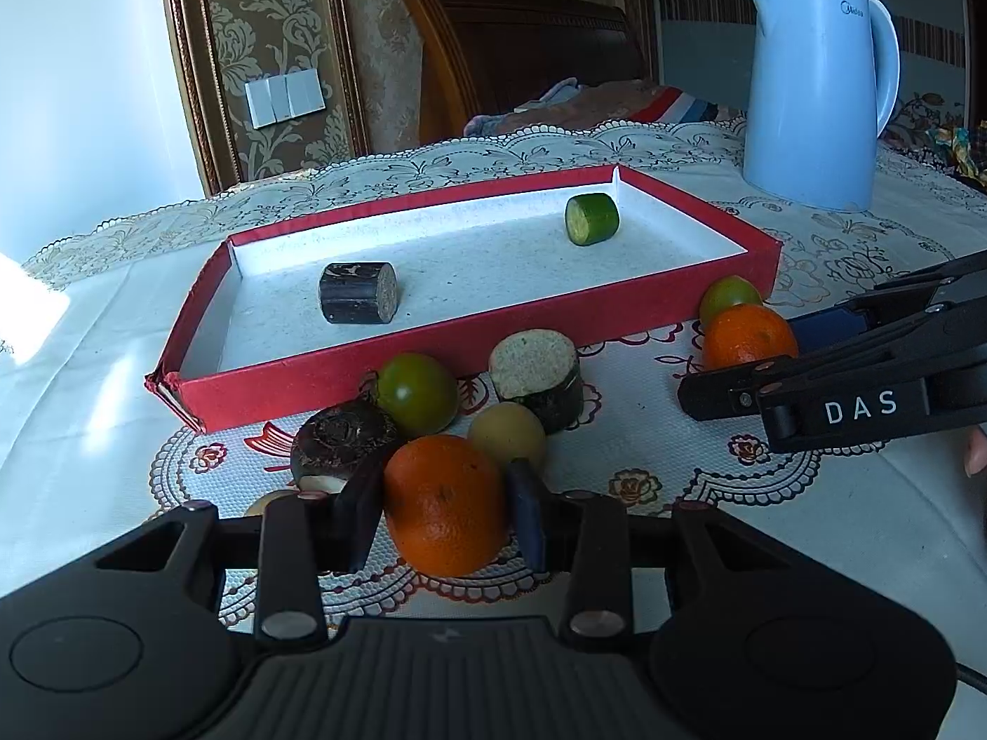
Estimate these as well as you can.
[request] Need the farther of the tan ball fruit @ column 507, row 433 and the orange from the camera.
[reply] the tan ball fruit
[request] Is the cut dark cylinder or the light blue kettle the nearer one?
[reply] the cut dark cylinder
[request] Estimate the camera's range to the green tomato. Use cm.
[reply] 19.4 cm
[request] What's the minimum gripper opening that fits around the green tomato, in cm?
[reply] 3.4 cm
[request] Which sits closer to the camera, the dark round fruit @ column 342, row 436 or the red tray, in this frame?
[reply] the dark round fruit
